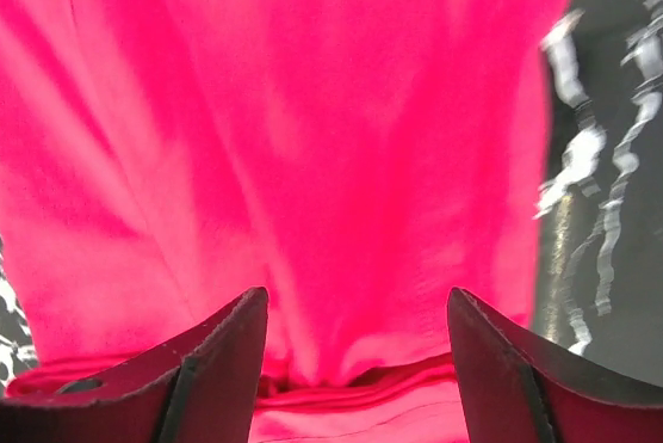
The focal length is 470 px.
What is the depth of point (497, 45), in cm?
16.8
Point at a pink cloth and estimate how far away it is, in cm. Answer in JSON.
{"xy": [313, 125], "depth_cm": 17.2}
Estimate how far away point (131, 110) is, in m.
0.169
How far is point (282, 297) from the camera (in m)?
0.183
